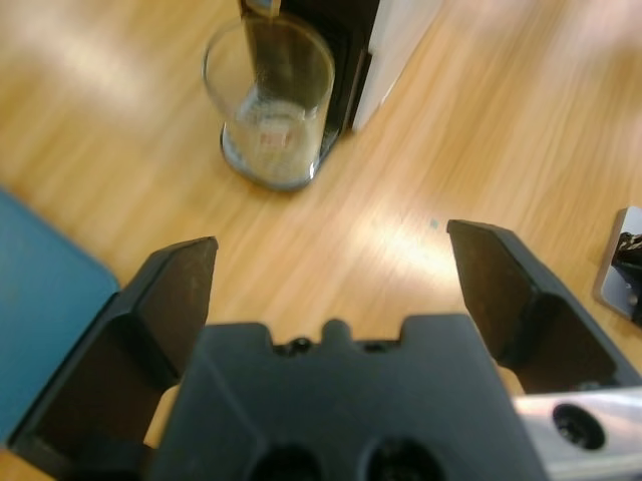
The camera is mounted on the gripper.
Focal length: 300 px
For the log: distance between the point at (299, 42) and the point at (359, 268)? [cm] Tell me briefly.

About 16.9 centimeters, straight-line.

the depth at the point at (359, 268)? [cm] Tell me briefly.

I'd estimate 26.3 centimeters.

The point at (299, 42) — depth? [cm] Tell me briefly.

The camera is 18.6 centimeters from the point at (299, 42).

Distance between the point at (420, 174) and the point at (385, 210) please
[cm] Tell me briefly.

Roughly 5.2 centimeters in a straight line.

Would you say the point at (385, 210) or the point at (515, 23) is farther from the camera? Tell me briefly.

It's the point at (515, 23).

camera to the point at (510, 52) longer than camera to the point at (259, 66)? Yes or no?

Yes.

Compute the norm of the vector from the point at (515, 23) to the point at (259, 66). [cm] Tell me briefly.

The distance is about 31.0 centimeters.

